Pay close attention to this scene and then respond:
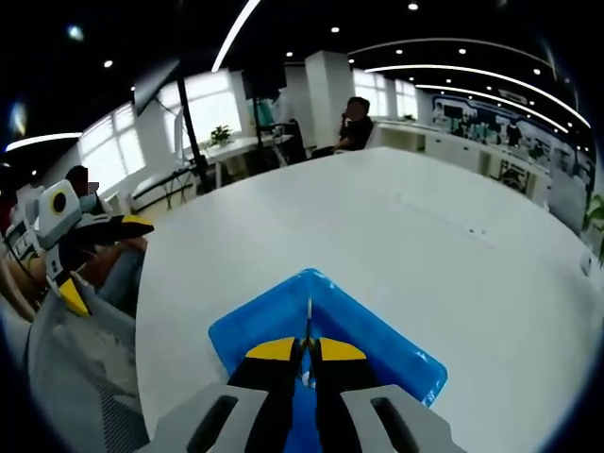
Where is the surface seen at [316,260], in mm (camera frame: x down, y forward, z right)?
(28, 295, 18)

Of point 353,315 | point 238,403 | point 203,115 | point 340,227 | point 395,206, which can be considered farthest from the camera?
point 203,115

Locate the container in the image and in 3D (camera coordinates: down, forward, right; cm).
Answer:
[395, 352], at (8.9, 13.1, 7.4)

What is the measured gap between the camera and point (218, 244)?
36.5cm

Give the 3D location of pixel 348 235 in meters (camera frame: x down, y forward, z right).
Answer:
(-0.011, 0.337, 0.076)

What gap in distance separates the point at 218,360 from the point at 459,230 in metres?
0.45

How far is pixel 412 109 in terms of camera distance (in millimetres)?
4802

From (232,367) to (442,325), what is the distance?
0.22 m

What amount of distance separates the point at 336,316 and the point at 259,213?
1.055 ft

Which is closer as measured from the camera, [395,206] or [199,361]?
[199,361]

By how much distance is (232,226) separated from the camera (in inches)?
16.30

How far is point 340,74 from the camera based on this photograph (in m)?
2.95

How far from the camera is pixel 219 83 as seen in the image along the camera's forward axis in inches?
111.37

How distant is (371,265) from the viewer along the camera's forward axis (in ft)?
0.89

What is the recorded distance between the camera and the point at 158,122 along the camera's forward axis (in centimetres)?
258.0

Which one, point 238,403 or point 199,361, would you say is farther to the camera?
point 199,361

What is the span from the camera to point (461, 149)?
5.236ft

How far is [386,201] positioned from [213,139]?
119.38 inches

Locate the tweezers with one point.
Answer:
[310,319]
